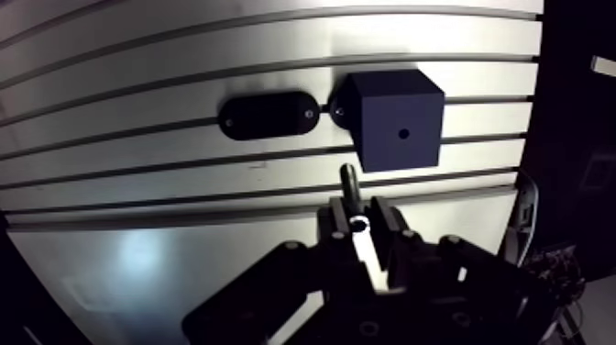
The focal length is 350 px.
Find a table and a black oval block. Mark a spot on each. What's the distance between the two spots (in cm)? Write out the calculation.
Table: pixel (138, 266), depth ≈ 47.6 cm
Black oval block: pixel (266, 115), depth ≈ 34.5 cm
Gap in the image plane ≈ 28.2 cm
Depth gap = 47.6 − 34.5 = 13.1 cm
Distance = √(gap in the image plane² + depth gap²) = √(28.2² + 13.1²) = 31.1 cm
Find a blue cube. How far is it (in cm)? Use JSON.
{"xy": [396, 120], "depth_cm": 29.0}
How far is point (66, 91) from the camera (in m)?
0.337
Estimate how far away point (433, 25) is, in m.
0.307
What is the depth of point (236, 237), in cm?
44.0
